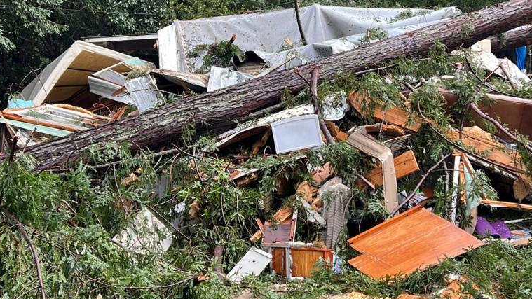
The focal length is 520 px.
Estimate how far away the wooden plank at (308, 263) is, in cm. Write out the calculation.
Opposite edges: (291, 262), (332, 261)
Actual size ≈ 26.5 cm
Size in pixels = √((332 - 291)² + (262 - 261)²) = 41 px
Distance from the camera = focal length · actual size / size in pixels = 520 · 26.5 / 41 = 336.1 cm
